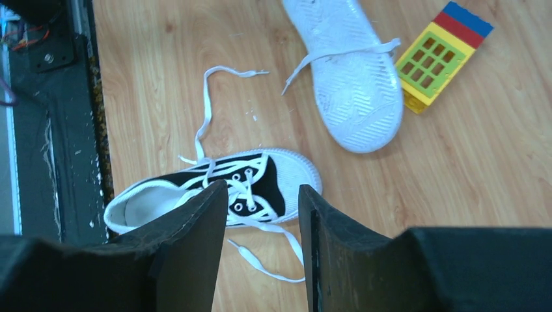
- distance from camera to the shoe near <355, 77>: 31.6 centimetres
- finger-to-coloured toy block near <431, 61> gap: 30.8 centimetres
- lateral correction for the shoe near <355, 77>: right
